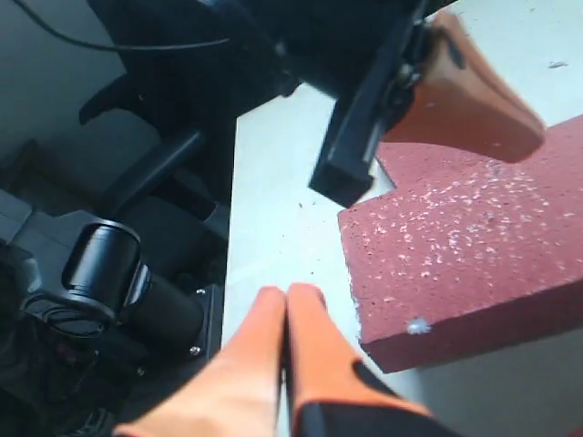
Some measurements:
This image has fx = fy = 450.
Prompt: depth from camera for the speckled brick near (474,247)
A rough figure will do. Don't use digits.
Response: two hundred ninety-nine millimetres

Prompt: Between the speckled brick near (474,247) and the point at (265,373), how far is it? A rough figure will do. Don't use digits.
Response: two hundred fifty-six millimetres

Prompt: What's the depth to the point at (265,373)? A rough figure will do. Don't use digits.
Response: seventy-six millimetres

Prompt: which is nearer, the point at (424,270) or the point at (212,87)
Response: the point at (424,270)

